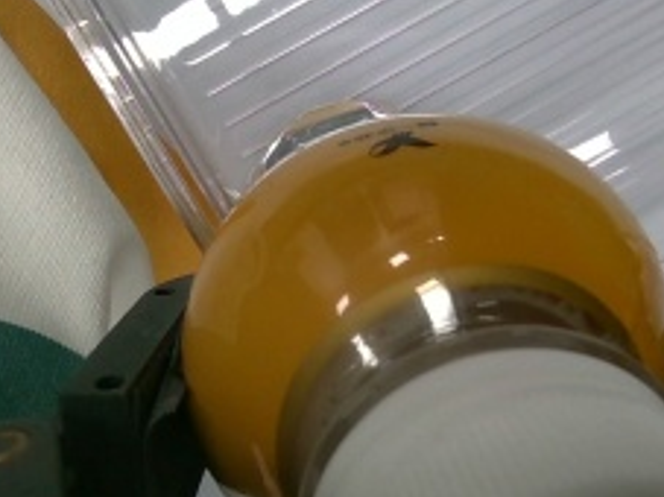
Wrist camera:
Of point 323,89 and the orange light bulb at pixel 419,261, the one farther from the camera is point 323,89.
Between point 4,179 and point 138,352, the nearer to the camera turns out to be point 138,352.
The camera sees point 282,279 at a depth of seven centimetres.
